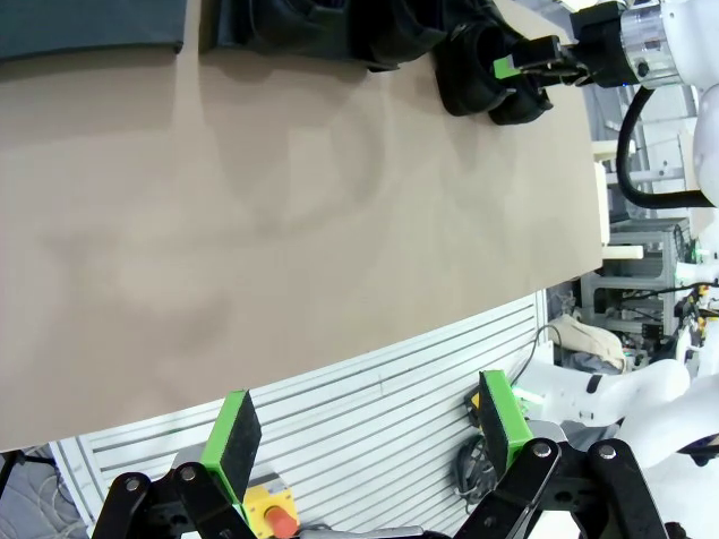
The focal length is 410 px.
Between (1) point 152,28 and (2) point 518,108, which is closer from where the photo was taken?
(1) point 152,28

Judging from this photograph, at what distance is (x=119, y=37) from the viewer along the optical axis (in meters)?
0.27

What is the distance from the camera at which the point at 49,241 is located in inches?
11.82

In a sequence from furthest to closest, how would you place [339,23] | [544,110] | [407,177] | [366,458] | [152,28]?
[366,458] → [544,110] → [407,177] → [339,23] → [152,28]

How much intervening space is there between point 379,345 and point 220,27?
1.330 feet

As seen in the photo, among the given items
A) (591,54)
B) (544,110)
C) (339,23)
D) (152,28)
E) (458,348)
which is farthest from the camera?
(458,348)

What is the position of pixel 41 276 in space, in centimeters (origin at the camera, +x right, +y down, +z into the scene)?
(-29.2, 0.6, 29.7)

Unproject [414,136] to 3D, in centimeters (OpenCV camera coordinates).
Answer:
(7.5, -18.2, 53.7)

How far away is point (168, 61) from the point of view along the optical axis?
1.161 ft

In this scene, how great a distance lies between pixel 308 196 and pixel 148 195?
0.573 feet

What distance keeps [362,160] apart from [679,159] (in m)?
4.10

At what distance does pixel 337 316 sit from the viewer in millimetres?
475

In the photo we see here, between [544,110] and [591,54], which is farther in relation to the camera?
[544,110]

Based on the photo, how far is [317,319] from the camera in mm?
461

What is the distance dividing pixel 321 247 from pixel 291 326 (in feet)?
0.31

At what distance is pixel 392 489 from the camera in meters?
0.71

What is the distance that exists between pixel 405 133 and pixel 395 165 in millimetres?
51

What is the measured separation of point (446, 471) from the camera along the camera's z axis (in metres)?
0.79

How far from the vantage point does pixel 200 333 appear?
1.269 ft

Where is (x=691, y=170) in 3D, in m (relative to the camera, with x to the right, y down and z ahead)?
(1.869, -0.569, 1.726)

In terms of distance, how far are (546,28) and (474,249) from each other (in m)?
0.60

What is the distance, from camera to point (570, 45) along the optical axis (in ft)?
1.18
